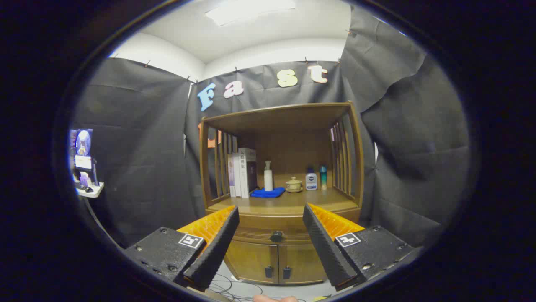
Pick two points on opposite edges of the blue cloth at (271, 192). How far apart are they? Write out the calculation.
Physical span ≈ 15.6 cm
Opposite edges: (250, 194), (283, 192)
Span in pixels = √((283 − 250)² + (194 − 192)²) = 33 px
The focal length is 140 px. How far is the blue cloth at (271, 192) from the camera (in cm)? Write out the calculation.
Depth = focal length × physical span ÷ span in pixels = 140 × 15.6 ÷ 33 = 66.2 cm
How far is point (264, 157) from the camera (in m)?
0.746
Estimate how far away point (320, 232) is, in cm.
8.6
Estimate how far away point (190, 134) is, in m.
1.141
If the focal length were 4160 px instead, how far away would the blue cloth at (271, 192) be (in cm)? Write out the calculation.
Depth = focal length × physical span ÷ span in pixels = 4160 × 15.6 ÷ 33 = 1966.5 cm
